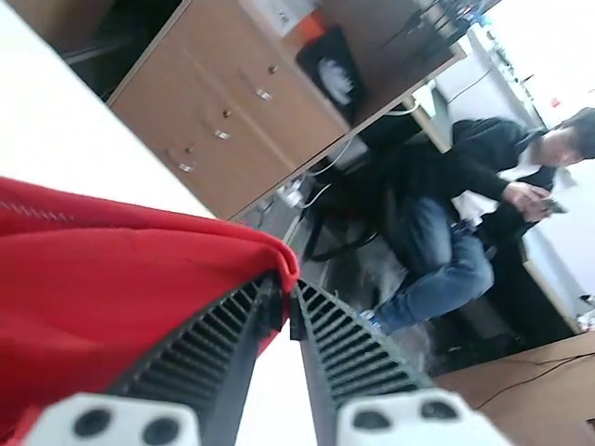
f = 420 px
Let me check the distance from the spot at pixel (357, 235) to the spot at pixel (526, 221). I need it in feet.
Roughly 2.5 feet.
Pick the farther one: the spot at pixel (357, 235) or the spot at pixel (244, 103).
The spot at pixel (357, 235).
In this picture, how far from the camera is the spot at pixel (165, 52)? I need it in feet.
Roughly 3.8 feet.
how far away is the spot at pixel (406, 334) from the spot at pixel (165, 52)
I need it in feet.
Roughly 5.2 feet.
